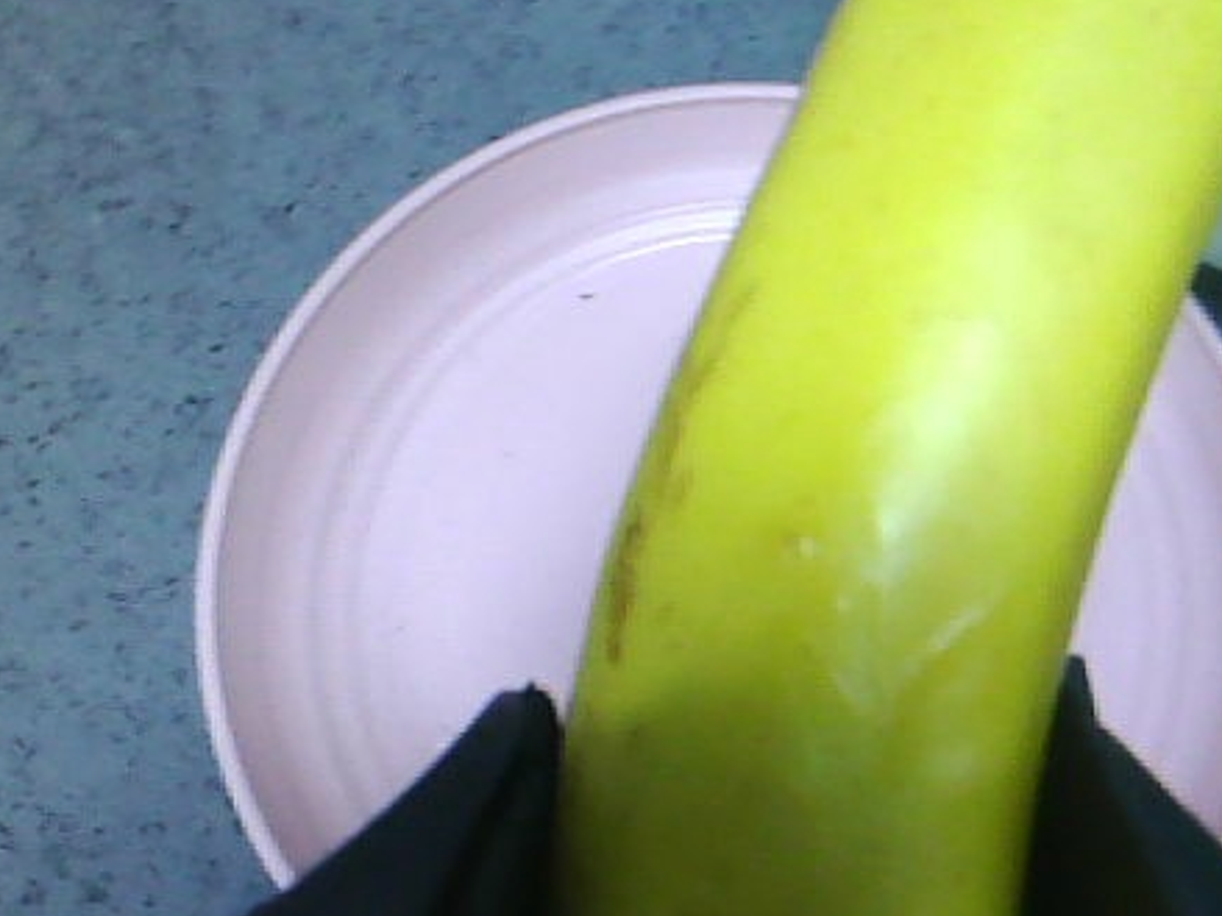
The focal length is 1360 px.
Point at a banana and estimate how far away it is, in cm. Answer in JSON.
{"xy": [850, 558], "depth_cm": 9.8}
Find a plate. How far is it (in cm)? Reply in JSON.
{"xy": [441, 421], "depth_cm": 27.2}
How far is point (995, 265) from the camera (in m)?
0.103
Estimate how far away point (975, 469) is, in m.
0.101
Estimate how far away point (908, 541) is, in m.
0.098
